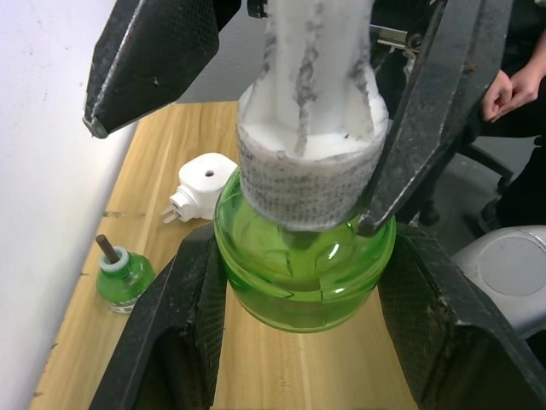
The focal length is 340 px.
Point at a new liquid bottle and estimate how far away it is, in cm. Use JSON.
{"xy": [303, 273], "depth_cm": 6.7}
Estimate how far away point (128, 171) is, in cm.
39.2
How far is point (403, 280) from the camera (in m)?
0.07
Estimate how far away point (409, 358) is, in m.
0.07
